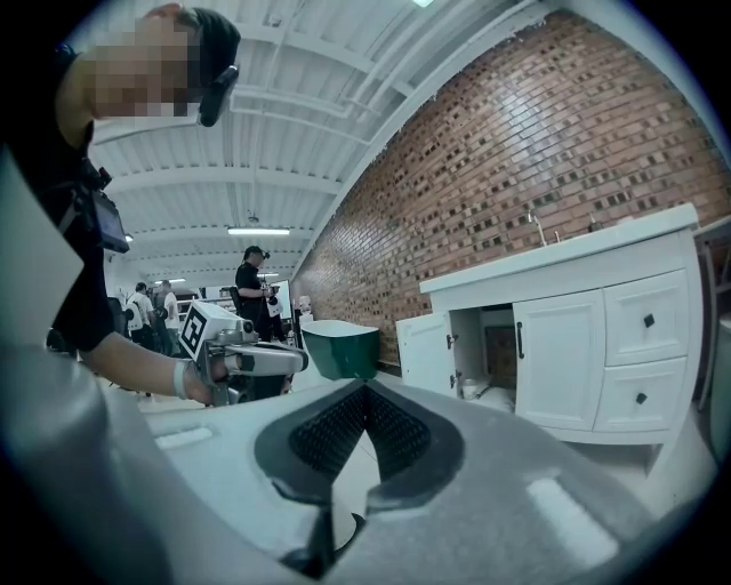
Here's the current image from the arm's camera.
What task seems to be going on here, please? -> Apparently recording demonstrations with hand-held grippers.
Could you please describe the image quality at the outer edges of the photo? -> The corners are dark and the view is strongly curved, as with a fisheye lens.
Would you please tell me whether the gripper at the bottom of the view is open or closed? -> Its tips look closed together.
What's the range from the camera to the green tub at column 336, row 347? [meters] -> 1.72 metres
